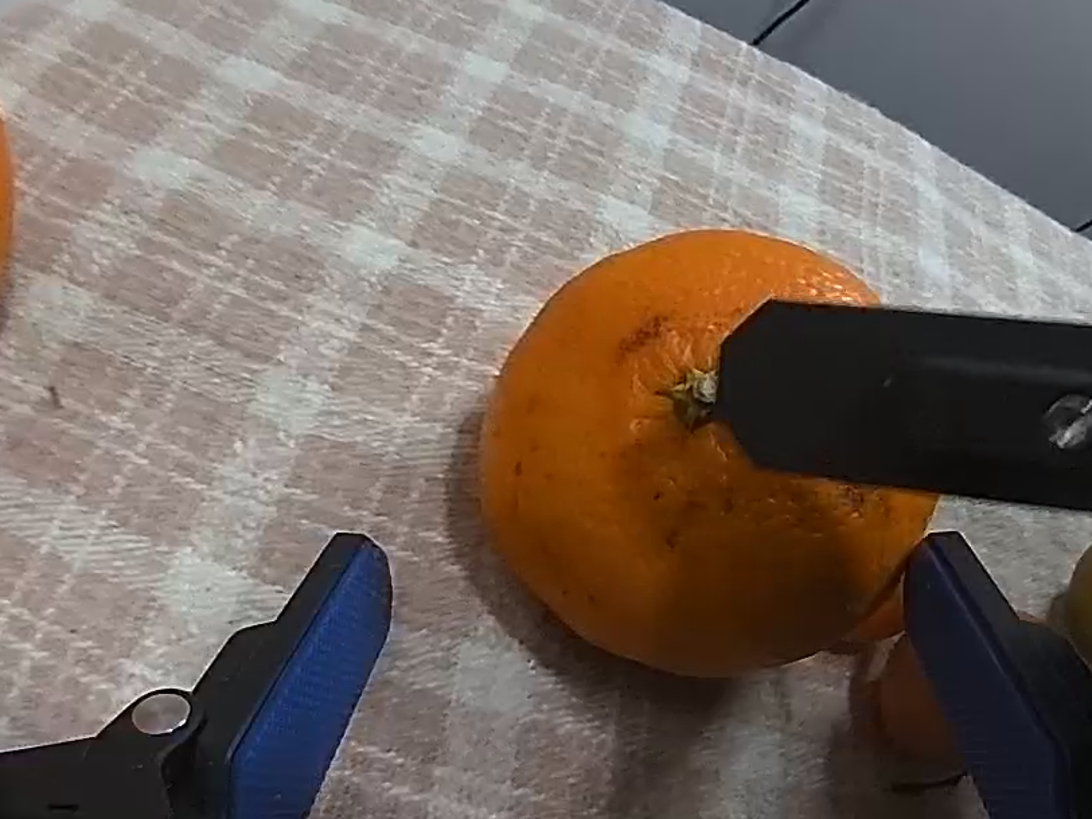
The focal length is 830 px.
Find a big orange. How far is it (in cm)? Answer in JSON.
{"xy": [650, 492], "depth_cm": 10.5}
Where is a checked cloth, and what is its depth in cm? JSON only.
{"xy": [234, 237], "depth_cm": 14.9}
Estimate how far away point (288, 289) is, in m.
0.148
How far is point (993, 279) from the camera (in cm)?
26.5
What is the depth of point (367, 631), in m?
0.103
